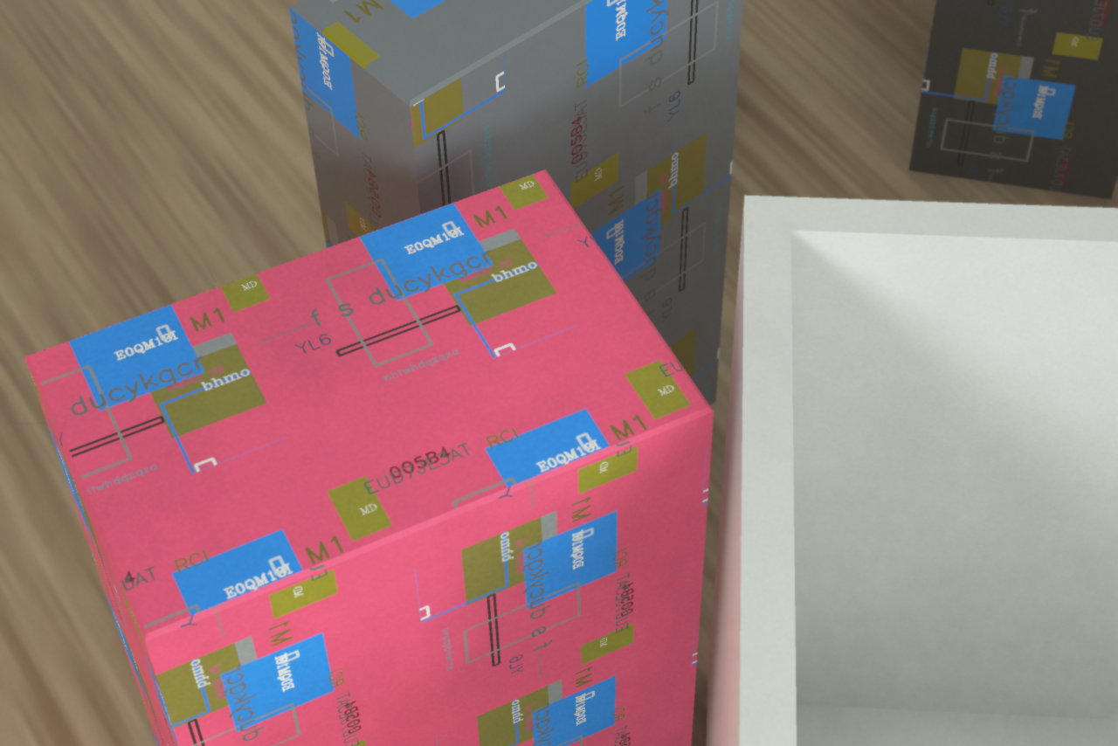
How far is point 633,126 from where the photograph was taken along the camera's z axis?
1.472 ft

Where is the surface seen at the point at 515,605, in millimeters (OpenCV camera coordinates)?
(-8, 42, 366)

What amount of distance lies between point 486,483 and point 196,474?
4.9cm

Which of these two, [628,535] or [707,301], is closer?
[628,535]

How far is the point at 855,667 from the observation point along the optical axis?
48.0 cm

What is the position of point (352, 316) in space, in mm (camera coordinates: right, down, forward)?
(-37, -10, 365)

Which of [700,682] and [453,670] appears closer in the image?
[453,670]

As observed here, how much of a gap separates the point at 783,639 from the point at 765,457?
0.035m

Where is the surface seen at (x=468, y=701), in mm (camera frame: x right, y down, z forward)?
(-17, 62, 383)

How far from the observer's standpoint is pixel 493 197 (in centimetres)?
38.3

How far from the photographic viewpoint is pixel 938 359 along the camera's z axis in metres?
0.391

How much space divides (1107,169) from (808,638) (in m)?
0.202

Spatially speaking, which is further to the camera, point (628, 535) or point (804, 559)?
point (804, 559)

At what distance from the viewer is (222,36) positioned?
2.162 feet

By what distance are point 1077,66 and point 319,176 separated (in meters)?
0.237

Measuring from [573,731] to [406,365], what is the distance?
0.096 metres

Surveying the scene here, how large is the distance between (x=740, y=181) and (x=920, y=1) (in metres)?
0.104

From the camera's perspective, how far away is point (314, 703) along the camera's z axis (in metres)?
0.359

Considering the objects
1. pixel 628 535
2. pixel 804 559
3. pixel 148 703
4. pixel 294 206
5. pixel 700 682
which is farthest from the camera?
pixel 294 206

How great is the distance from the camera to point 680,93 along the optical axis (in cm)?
45.4

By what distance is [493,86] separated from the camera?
40.6 cm

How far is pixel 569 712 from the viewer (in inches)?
15.92

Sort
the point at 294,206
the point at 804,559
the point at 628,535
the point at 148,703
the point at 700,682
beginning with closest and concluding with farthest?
the point at 628,535 < the point at 148,703 < the point at 804,559 < the point at 700,682 < the point at 294,206
